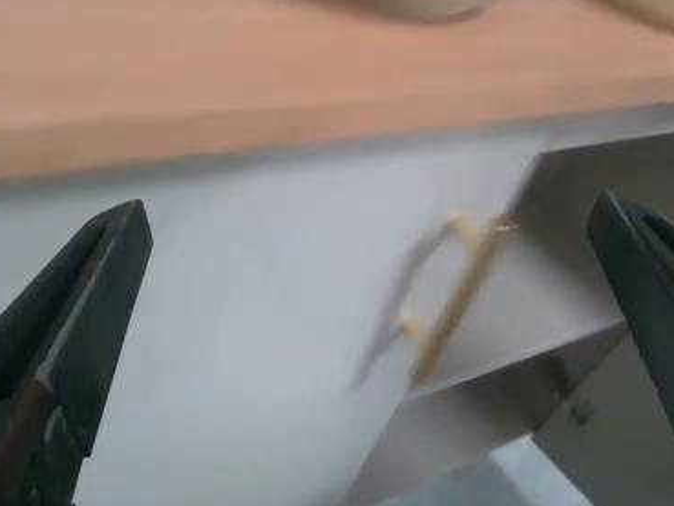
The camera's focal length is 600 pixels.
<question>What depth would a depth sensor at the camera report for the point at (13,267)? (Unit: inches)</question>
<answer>6.8 in</answer>
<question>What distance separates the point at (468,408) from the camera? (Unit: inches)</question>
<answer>31.3 in</answer>
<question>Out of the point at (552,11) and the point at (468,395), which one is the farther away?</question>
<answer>The point at (468,395)</answer>
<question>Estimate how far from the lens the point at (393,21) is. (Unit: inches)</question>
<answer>8.6 in</answer>
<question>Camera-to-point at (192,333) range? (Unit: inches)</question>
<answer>9.8 in</answer>
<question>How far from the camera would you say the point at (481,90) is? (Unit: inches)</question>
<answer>7.8 in</answer>
